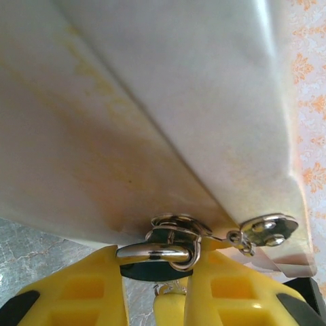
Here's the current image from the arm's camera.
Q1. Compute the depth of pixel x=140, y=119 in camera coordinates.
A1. 56mm

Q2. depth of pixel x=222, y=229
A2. 85mm

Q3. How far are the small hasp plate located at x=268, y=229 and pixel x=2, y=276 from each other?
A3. 151mm

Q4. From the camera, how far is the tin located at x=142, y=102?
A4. 52mm

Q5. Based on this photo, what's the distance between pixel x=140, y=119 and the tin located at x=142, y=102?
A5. 5mm

